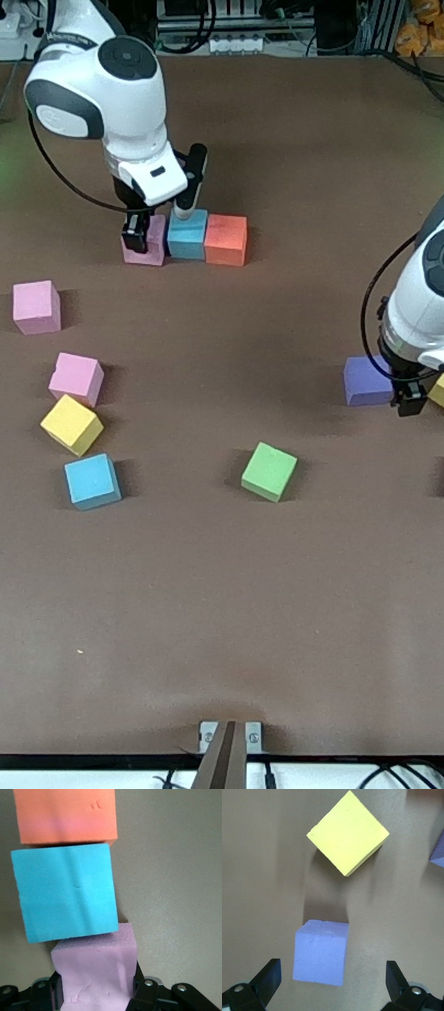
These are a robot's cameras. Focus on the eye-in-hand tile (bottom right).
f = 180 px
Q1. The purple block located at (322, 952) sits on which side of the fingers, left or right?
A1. Left

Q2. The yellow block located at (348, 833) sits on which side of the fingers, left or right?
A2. Right

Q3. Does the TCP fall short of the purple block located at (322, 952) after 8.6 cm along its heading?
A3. No

